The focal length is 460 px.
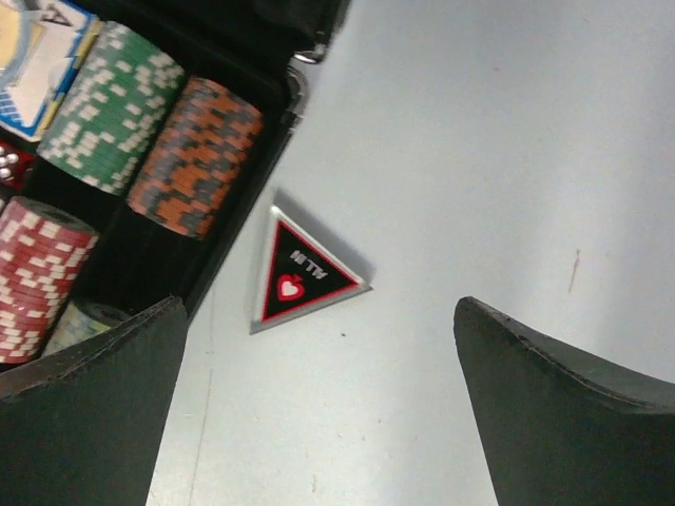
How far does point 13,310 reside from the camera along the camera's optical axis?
0.627 feet

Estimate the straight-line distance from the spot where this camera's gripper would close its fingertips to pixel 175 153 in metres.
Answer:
0.100

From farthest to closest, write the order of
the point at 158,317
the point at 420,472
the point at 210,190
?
the point at 420,472
the point at 210,190
the point at 158,317

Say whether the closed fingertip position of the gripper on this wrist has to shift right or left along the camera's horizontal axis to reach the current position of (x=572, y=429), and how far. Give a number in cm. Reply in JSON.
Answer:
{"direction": "right", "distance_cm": 4.8}

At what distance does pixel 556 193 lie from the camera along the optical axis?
0.874 ft

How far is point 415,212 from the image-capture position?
0.843ft

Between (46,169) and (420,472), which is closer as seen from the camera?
(46,169)

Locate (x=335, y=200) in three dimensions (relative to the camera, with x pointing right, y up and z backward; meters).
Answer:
(-0.001, 0.029, -0.251)

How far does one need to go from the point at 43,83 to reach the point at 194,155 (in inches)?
3.25

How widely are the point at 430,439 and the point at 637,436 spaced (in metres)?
0.216

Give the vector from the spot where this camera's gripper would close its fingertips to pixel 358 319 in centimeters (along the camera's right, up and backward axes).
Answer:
(1.8, -1.9, -10.7)

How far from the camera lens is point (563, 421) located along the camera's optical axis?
84mm

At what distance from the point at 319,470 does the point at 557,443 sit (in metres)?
0.199

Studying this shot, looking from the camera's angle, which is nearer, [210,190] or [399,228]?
[210,190]

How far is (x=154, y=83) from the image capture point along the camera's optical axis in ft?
0.651

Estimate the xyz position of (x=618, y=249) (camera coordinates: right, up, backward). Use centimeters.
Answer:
(16.6, 0.2, -27.3)

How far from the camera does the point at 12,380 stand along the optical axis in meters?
0.081

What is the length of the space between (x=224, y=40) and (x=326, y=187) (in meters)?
0.089

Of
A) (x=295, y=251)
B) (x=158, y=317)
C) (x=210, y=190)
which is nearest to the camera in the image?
(x=158, y=317)

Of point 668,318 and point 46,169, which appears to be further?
point 668,318

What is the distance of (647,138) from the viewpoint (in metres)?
0.271

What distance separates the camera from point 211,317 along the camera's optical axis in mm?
246

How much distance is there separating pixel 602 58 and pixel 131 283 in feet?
0.958

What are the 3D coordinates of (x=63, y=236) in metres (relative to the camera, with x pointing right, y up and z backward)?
(-0.121, 0.007, -0.194)

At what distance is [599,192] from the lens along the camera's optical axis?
27.0cm

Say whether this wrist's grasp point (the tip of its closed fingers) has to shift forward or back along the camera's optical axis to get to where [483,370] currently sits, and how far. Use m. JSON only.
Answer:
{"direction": "back", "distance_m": 0.025}
